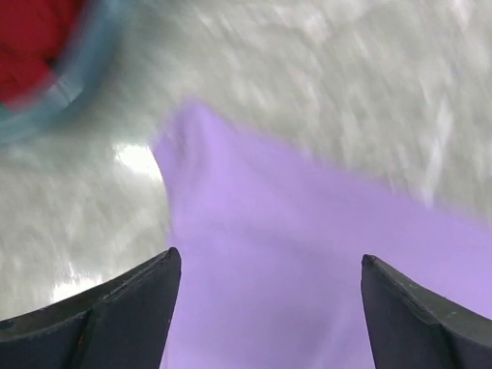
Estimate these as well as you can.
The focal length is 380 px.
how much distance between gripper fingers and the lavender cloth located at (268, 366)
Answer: 20.8 cm
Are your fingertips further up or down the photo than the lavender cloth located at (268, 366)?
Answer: up
